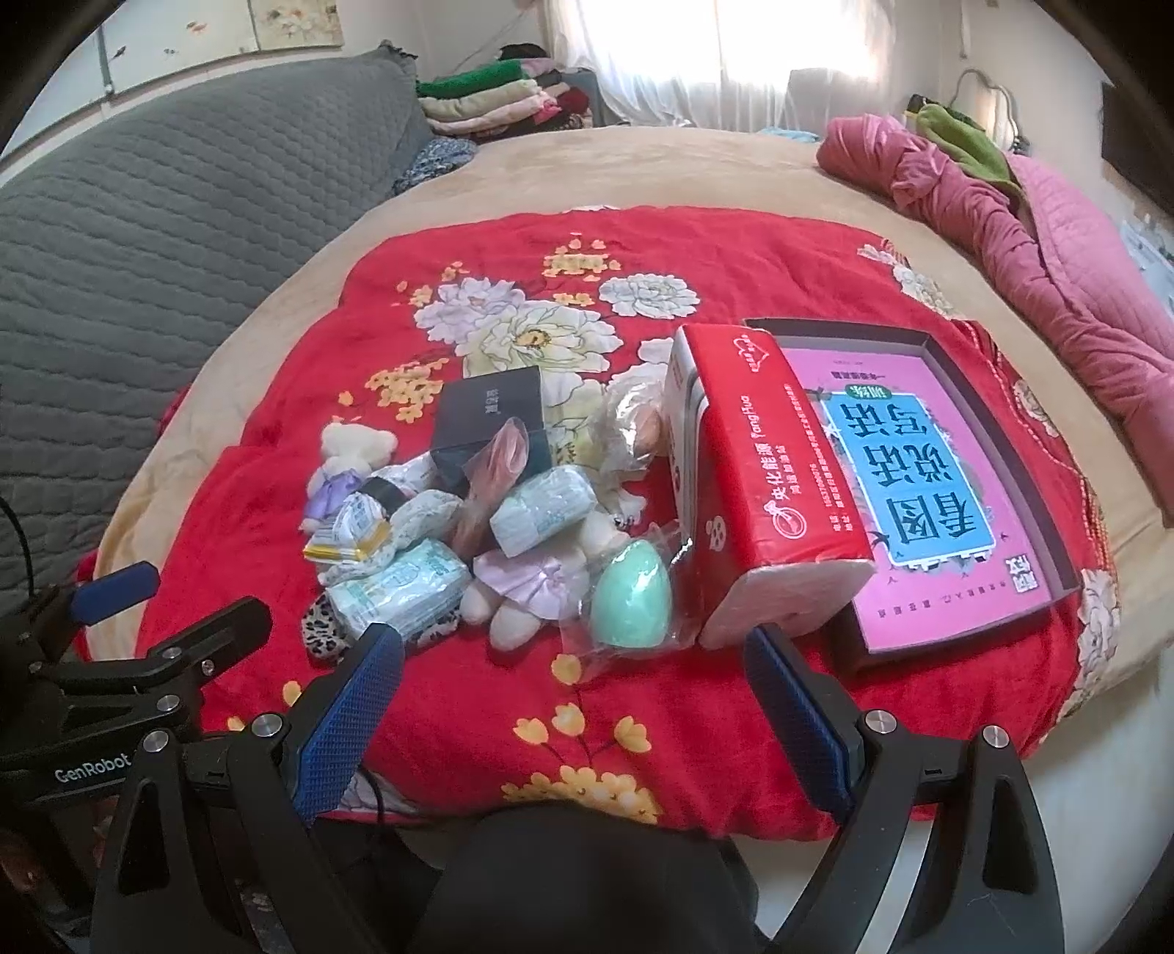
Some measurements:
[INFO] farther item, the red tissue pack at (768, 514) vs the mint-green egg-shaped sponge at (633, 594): The mint-green egg-shaped sponge
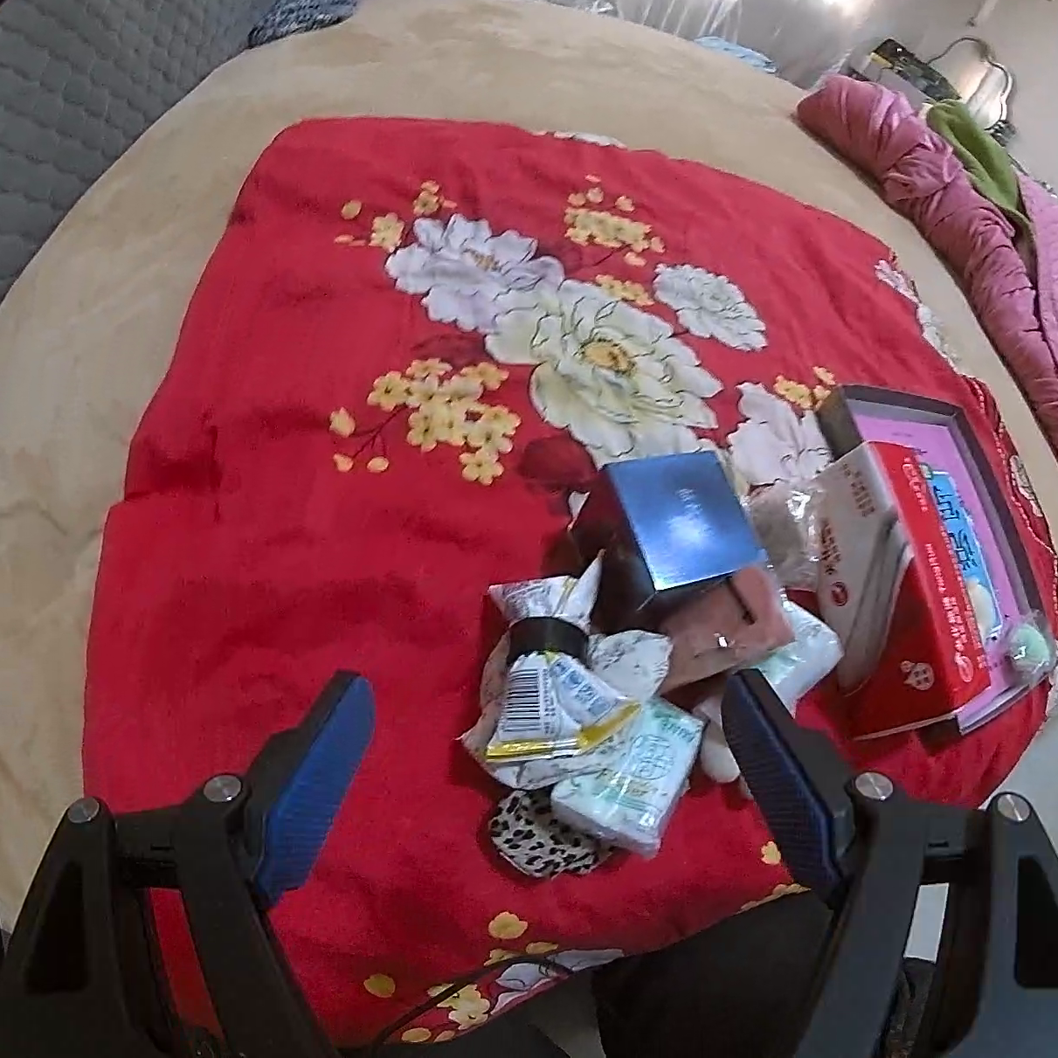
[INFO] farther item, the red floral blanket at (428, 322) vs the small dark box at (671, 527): The red floral blanket
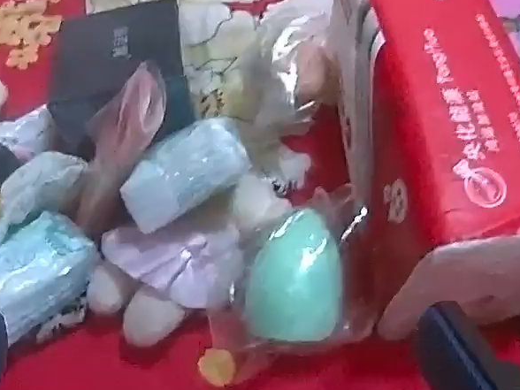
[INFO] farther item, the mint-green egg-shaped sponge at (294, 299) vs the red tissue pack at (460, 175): The mint-green egg-shaped sponge
